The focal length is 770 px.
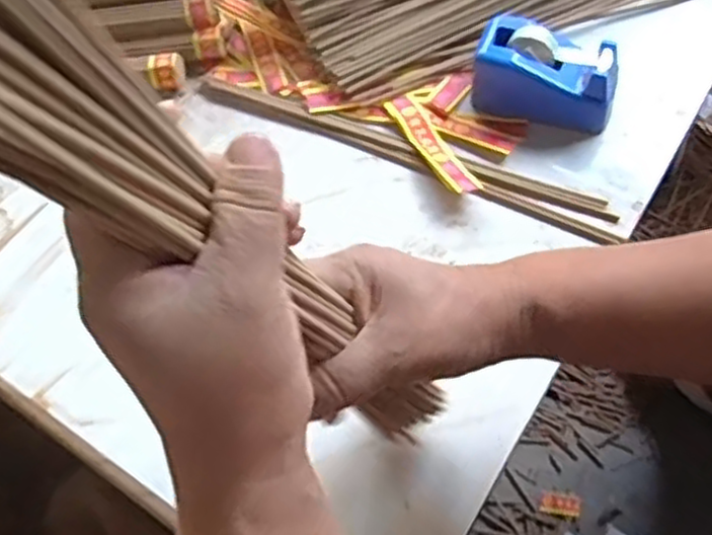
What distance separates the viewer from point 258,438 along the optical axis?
238 mm

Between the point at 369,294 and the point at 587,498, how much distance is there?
1.989ft

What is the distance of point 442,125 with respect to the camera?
0.548 meters

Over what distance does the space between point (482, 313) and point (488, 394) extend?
0.126m

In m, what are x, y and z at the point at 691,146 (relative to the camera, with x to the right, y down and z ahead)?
(0.457, -0.165, 1.013)

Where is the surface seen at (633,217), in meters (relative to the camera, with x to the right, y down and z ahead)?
(0.183, -0.034, 0.496)

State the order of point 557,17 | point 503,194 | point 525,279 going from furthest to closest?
point 557,17 → point 503,194 → point 525,279

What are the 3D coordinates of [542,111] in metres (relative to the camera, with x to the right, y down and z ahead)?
(0.134, -0.112, 0.537)

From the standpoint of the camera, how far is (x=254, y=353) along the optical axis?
0.231 m

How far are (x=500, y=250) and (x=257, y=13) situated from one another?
0.281m

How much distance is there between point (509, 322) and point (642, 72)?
1.054 feet

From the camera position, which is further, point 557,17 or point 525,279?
point 557,17

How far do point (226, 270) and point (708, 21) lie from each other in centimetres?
52.3

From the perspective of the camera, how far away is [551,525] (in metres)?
0.824

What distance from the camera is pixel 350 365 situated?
0.319 metres

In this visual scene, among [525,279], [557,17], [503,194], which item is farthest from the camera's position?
[557,17]

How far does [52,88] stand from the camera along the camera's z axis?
0.622 feet

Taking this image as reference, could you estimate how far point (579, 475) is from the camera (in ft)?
2.779

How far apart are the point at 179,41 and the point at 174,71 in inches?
0.99

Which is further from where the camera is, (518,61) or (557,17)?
(557,17)

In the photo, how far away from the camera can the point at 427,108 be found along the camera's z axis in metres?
0.556

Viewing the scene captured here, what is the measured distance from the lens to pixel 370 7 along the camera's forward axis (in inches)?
22.75
